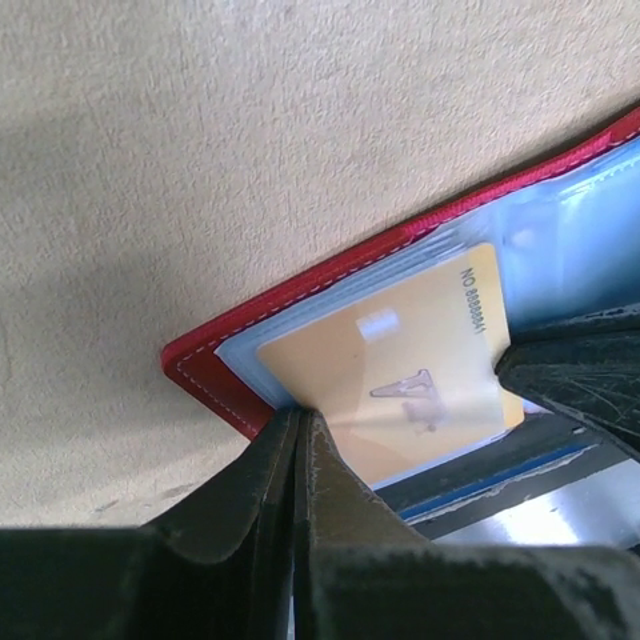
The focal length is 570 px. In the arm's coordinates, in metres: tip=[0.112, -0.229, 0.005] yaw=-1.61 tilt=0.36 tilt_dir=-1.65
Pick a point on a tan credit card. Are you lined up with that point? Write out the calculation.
Tan credit card: at (388, 363)
Where the gripper would land: (290, 400)
Offset right in the picture ~ 0.023 m
Offset up in the picture ~ 0.016 m
Picture right, in the arm's axes = (cos(yaw), sin(yaw)) = (cos(-1.61), sin(-1.61)) = (-0.039, -0.999)
Picture up, in the arm's axes = (-sin(yaw), cos(yaw)) = (0.999, -0.039)
Move = offset right * picture right + offset up * picture up = 0.023 * (-0.039, -0.999) + 0.016 * (0.999, -0.039) = (0.015, -0.024) m
Goal = tip + move = (0.112, -0.229) + (0.015, -0.024) = (0.127, -0.253) m
Distance to move = sqrt(0.015**2 + (-0.024)**2) = 0.028 m
Lined up (within 0.02 m)? 0.028 >= 0.02, so no
